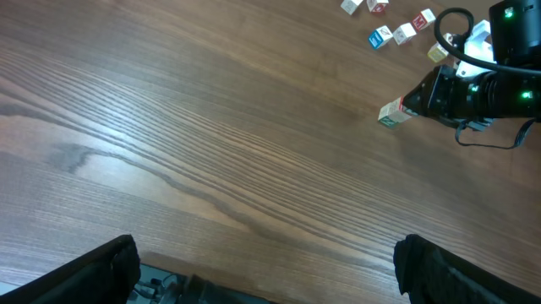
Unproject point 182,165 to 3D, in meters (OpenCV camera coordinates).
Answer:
(-0.137, 0.019, 0.419)

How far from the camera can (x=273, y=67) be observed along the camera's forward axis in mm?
505

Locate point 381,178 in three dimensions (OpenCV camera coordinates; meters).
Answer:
(0.201, 0.048, 0.501)

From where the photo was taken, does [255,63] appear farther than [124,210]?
Yes

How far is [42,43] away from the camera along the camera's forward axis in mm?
414

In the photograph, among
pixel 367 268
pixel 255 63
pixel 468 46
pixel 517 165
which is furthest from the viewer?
pixel 517 165

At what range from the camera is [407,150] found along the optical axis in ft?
1.744

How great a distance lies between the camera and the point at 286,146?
0.470 m

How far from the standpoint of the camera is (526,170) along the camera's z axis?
23.60 inches

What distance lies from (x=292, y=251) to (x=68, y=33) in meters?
0.491

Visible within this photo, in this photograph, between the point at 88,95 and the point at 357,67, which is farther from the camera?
the point at 357,67

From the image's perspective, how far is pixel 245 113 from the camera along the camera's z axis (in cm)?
46.7

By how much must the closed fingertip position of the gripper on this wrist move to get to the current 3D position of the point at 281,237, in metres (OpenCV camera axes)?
(0.016, 0.099, 0.333)

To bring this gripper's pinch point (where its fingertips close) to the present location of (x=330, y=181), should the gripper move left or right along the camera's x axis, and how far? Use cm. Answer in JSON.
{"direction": "right", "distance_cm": 10.3}

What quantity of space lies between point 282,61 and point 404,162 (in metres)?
0.301

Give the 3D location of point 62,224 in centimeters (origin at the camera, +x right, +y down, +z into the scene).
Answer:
(-27.7, 9.5, 36.1)

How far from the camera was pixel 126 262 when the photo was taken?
0.089 meters

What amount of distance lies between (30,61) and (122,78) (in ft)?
0.413

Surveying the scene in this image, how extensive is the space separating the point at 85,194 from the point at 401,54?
643 mm

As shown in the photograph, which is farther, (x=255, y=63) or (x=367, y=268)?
(x=255, y=63)

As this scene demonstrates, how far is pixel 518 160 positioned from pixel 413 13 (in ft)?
1.340

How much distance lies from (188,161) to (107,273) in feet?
1.161

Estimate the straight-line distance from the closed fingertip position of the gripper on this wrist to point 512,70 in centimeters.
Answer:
34.0

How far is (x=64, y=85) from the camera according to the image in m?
0.406

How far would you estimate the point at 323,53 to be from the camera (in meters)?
0.542

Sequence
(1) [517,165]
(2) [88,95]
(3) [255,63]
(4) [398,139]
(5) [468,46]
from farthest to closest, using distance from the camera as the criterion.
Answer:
(1) [517,165] → (4) [398,139] → (3) [255,63] → (2) [88,95] → (5) [468,46]

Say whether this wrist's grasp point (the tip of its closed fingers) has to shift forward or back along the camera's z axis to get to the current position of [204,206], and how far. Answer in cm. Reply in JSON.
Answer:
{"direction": "forward", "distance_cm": 31.6}
